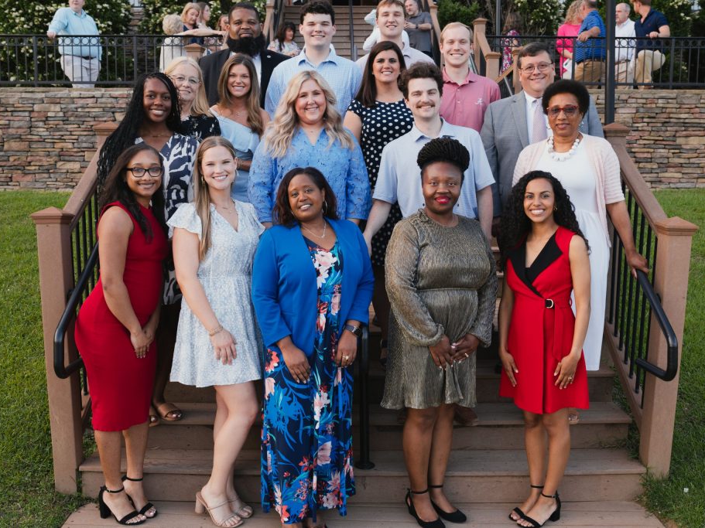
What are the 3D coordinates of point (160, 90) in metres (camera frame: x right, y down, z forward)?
(-1.05, -0.95, 4.09)

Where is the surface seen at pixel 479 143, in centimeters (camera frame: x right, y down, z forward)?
(71, -68, 417)

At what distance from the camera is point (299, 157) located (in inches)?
158

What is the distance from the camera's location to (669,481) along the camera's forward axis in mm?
4220

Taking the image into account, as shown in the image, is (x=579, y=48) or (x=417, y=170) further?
(x=579, y=48)

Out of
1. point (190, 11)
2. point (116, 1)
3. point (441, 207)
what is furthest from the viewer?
point (116, 1)

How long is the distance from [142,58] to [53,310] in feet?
41.8

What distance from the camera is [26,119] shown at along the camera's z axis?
41.7ft

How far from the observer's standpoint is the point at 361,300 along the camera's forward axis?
3.76 meters

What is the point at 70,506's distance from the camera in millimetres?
4135

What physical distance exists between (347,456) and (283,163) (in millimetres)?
1578

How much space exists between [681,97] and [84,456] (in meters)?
11.9

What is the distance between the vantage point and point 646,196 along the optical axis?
14.6 feet

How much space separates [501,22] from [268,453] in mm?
17976

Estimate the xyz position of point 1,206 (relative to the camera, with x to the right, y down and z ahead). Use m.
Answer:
(-4.43, -0.73, 9.43)

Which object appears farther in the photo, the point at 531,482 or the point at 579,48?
the point at 579,48

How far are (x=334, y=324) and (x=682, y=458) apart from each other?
2375 mm

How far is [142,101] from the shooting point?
411 cm

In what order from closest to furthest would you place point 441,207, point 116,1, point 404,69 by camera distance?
point 441,207 → point 404,69 → point 116,1

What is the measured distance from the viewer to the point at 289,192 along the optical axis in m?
3.61

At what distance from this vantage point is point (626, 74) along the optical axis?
13.3m

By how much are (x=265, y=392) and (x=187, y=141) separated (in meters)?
1.46

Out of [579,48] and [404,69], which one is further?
[579,48]
